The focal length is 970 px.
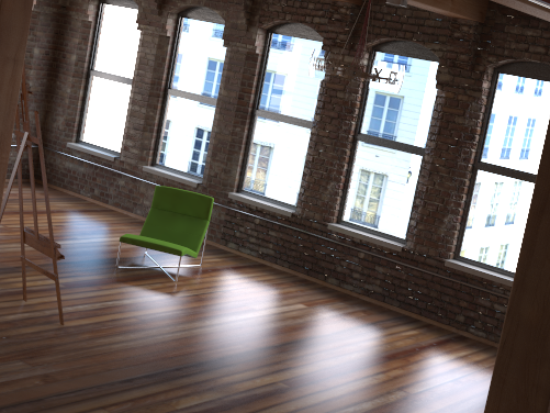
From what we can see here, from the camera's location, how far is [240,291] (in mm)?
10011

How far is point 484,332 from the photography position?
9883 millimetres

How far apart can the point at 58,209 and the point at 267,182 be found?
2.75 m

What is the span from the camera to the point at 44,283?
29.2 feet

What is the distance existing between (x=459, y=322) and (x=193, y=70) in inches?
185

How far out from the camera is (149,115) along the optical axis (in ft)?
41.3

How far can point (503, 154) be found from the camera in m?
9.93

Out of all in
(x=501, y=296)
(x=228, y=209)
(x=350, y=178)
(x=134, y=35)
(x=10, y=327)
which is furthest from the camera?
(x=134, y=35)

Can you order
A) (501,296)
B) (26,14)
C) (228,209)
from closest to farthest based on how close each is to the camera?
(26,14) → (501,296) → (228,209)

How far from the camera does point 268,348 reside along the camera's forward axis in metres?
8.32

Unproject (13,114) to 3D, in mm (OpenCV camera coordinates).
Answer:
(-1954, -685, 7192)

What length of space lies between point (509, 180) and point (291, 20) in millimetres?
3142

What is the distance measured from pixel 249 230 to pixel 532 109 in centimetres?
364

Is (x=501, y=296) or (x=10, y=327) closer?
(x=10, y=327)

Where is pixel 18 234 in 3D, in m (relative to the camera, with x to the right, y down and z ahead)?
(-2.81, 0.31, 10.57)

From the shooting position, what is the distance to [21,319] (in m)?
7.81

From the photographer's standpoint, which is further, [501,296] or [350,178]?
[350,178]

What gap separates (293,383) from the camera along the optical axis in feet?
24.8

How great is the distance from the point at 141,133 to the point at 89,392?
21.1ft

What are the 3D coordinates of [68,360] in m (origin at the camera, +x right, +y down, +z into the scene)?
(-1.51, 1.12, 7.11)

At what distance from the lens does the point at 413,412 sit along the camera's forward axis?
747cm

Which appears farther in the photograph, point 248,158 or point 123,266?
point 248,158

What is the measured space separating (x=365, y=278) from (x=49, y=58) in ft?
18.9
